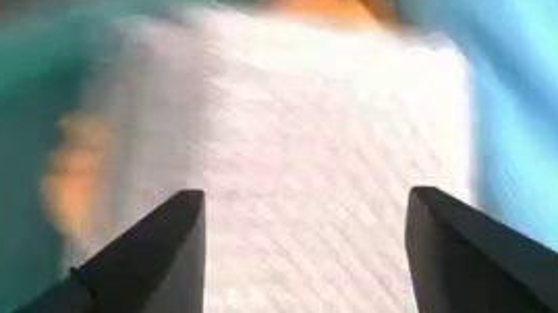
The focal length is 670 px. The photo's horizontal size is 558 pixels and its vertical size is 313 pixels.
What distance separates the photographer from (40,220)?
0.636ft

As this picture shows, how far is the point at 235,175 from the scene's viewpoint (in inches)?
6.65

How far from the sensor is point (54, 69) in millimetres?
195

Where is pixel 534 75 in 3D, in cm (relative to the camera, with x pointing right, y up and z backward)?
(7.2, 2.3, -19.5)

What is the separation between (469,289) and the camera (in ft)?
0.279

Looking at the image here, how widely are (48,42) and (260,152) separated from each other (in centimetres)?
7.5

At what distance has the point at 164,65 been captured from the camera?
16.9cm

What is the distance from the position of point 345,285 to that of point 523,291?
106 mm

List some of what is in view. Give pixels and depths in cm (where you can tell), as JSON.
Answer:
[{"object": "orange towel", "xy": [77, 173]}, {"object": "white towel", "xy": [287, 202], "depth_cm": 17.3}]

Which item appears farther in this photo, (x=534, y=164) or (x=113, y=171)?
(x=534, y=164)

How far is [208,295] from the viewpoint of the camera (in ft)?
0.548

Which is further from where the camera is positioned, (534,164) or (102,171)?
(534,164)

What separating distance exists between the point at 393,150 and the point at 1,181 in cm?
11.0

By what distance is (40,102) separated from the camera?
0.633 feet

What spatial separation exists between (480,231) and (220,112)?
0.299ft

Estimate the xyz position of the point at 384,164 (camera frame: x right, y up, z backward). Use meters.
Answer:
(0.027, -0.002, -0.180)

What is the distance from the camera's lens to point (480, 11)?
7.53 inches
